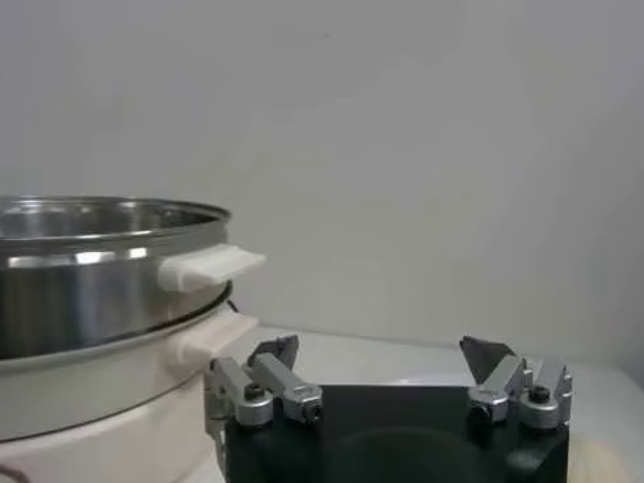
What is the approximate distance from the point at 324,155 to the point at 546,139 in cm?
33.0

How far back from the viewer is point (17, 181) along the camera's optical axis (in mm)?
833

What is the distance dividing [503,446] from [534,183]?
56.8 cm

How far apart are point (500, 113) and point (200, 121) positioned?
0.471 metres

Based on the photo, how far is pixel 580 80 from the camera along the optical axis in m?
0.577

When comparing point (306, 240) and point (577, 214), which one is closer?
point (577, 214)

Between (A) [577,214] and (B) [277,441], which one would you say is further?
(A) [577,214]

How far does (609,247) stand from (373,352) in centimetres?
37.9

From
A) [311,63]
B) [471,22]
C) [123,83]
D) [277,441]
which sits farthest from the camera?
[123,83]

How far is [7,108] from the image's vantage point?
81.6 centimetres

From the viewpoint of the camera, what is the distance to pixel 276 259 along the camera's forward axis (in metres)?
0.730

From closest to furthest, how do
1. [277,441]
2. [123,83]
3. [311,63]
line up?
[277,441] < [311,63] < [123,83]

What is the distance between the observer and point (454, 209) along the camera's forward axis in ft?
2.125

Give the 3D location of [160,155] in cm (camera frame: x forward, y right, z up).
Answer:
(75.6, -26.8, 14.4)

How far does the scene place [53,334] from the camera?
0.261m

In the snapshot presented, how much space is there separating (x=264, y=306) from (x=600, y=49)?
63.4cm

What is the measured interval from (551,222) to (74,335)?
602mm

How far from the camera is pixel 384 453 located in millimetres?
127

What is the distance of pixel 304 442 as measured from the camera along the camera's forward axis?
0.135 meters

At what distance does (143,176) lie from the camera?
76.9cm

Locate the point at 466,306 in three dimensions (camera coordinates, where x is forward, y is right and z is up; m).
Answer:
(0.662, 0.226, -0.101)

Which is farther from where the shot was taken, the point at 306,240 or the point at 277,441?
the point at 306,240

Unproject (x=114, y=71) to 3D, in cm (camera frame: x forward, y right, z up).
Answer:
(75.5, -34.2, 28.2)
